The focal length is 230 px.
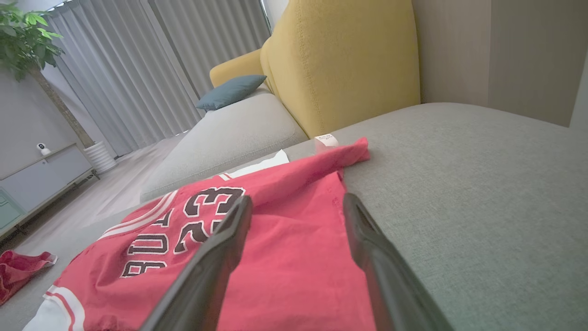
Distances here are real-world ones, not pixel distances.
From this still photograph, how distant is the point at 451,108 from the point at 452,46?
174 mm

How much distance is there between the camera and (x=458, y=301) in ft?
0.496

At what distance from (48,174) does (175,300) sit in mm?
3125

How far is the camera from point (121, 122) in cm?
346.8

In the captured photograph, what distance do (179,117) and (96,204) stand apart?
2094 millimetres

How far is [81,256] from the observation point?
0.294 m

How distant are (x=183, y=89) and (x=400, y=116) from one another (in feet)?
12.299

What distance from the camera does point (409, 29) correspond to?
0.521 m

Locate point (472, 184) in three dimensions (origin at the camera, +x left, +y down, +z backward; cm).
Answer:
(-18.1, 0.0, -22.5)

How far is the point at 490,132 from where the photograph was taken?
0.966ft

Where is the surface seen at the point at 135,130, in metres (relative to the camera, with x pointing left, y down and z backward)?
(2.526, -0.858, -3.552)

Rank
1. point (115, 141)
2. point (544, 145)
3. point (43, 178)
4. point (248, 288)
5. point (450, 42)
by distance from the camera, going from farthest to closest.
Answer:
point (115, 141)
point (43, 178)
point (450, 42)
point (544, 145)
point (248, 288)

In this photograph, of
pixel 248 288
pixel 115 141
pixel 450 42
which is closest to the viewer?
pixel 248 288

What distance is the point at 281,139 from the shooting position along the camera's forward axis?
680 mm

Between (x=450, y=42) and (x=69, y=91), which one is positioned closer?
(x=450, y=42)

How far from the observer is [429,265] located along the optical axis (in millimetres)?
176

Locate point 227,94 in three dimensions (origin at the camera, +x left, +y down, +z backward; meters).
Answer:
(0.481, -0.649, -1.623)

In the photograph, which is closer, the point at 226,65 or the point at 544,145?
the point at 544,145

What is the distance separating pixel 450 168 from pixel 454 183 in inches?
1.15

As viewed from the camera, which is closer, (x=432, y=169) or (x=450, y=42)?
(x=432, y=169)

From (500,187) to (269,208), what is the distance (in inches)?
9.24

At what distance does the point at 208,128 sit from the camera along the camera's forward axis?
3.325 ft

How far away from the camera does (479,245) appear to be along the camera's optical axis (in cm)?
17.6
